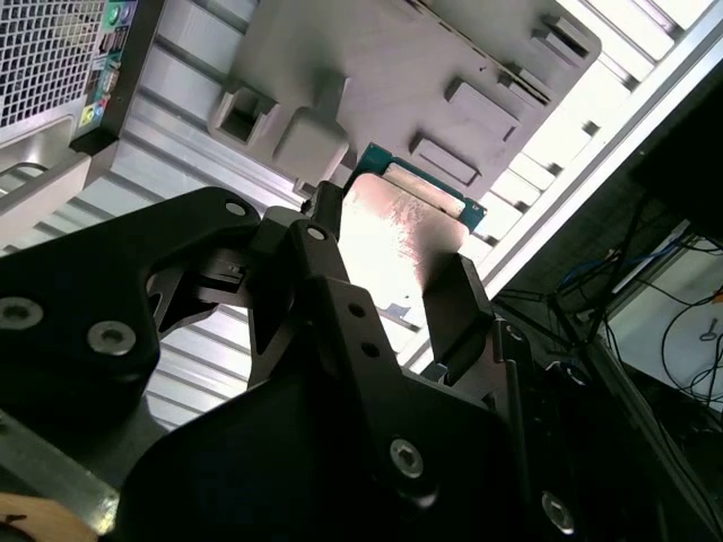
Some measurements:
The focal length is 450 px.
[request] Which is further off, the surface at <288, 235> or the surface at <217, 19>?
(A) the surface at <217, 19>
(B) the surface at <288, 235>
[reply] A
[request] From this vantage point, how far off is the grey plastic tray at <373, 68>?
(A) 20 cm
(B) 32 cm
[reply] B
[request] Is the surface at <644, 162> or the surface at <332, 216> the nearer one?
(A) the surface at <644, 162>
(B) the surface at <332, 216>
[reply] B
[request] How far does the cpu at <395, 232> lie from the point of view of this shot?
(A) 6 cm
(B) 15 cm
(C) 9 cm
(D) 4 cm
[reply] B
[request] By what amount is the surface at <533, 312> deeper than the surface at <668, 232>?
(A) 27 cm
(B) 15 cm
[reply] A
